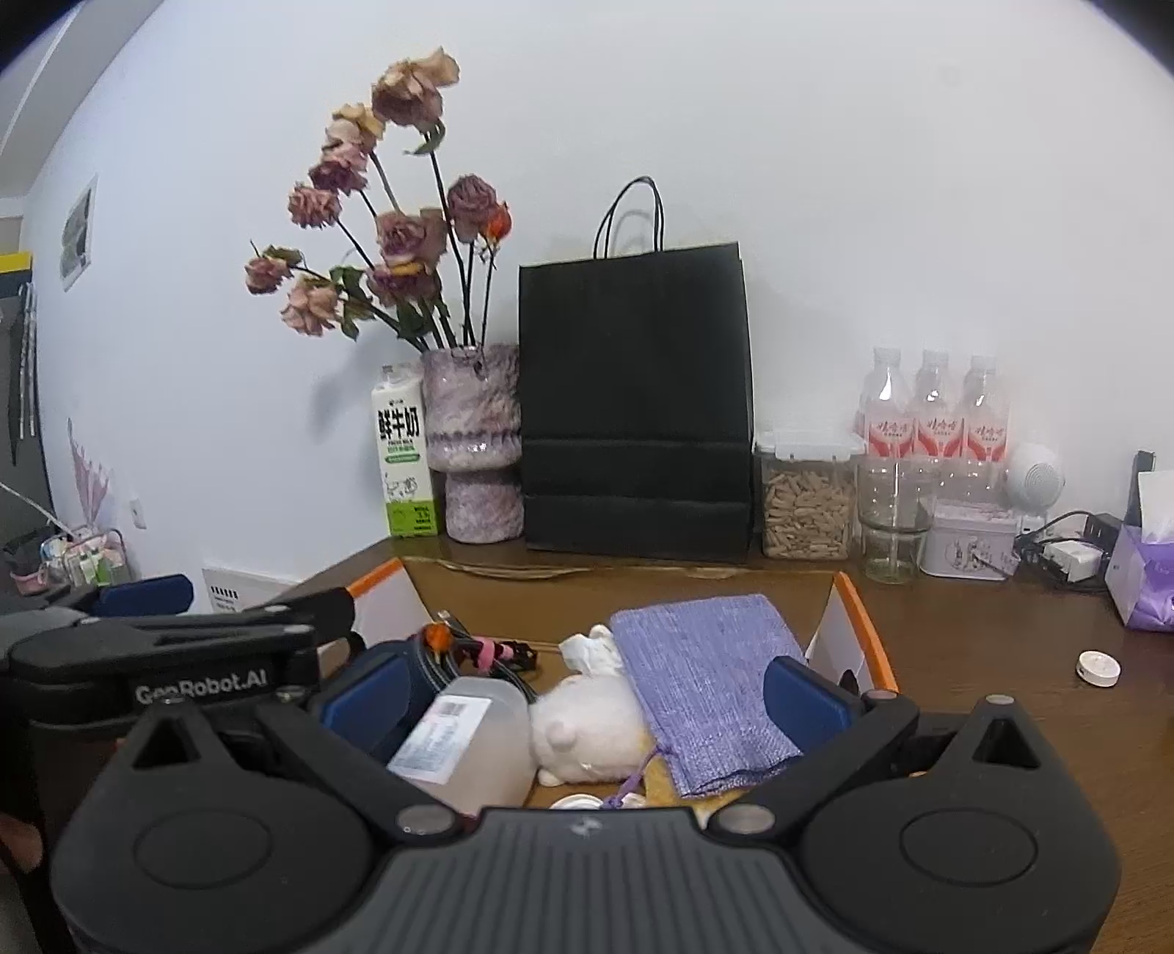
Which object has the greater depth, the black paper bag or the white plush toy?
1) the black paper bag
2) the white plush toy
Answer: 1) the black paper bag
Now find how far the flower vase seen at (470, 385) is from the black paper bag seen at (637, 415).
1) 19.9 centimeters
2) 8.5 centimeters
3) 13.0 centimeters
Answer: 1) 19.9 centimeters
How long is the flower vase?
1) 24.1 centimeters
2) 40.6 centimeters
Answer: 1) 24.1 centimeters
Which is farther away in this picture, the flower vase or the lilac knitted cloth?
1) the flower vase
2) the lilac knitted cloth
Answer: 1) the flower vase
